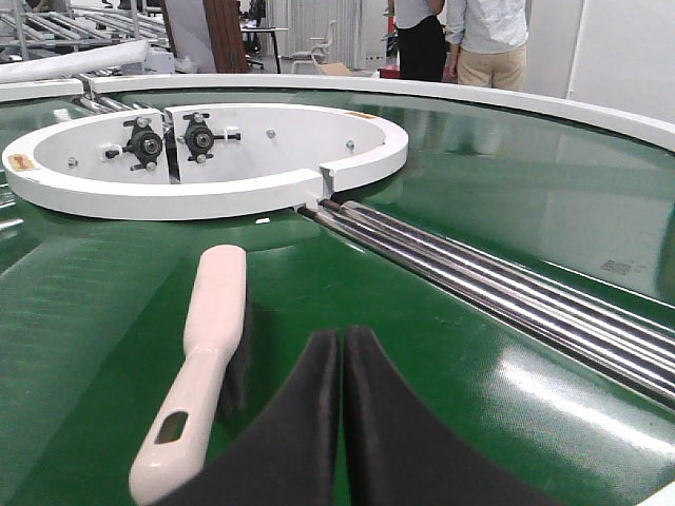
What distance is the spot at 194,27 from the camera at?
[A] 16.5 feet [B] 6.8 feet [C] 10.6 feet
B

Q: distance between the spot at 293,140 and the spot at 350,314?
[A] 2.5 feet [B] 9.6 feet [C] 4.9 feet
A

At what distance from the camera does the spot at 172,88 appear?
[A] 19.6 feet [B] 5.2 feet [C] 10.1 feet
B

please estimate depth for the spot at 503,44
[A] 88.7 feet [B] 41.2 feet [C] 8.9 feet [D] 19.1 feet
C

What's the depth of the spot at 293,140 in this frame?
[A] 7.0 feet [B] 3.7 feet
B

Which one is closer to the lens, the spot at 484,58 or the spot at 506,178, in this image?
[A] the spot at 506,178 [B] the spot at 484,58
A

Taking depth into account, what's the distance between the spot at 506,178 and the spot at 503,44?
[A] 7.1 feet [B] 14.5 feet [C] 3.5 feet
A

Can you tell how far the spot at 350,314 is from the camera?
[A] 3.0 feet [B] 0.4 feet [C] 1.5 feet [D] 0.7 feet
C

